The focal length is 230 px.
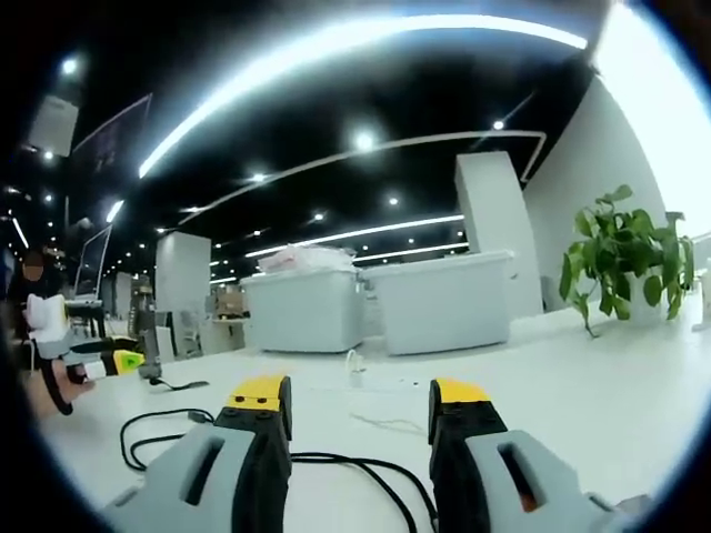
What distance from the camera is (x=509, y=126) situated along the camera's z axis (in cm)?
221.9

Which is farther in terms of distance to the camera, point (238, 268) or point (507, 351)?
point (238, 268)

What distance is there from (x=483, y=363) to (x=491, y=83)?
2749mm

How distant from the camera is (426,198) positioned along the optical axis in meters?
4.396

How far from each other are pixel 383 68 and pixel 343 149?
1.361m

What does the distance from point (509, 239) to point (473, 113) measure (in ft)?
5.190

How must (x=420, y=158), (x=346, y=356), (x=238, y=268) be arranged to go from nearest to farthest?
(x=346, y=356)
(x=420, y=158)
(x=238, y=268)

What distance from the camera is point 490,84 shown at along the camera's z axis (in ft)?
5.544

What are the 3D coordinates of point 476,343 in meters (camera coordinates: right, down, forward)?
(0.288, 0.201, 0.545)

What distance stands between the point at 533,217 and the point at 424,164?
7.166ft

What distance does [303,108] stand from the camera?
2125 millimetres

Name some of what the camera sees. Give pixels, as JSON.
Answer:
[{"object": "cable", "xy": [333, 456]}]

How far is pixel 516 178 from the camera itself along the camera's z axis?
94.22 inches

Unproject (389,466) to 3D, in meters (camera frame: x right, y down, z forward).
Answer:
(0.021, 0.184, 0.156)

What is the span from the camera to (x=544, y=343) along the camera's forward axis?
41.6 centimetres

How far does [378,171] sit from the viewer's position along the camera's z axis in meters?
3.557

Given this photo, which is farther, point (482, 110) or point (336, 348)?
point (482, 110)

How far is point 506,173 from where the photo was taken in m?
2.443
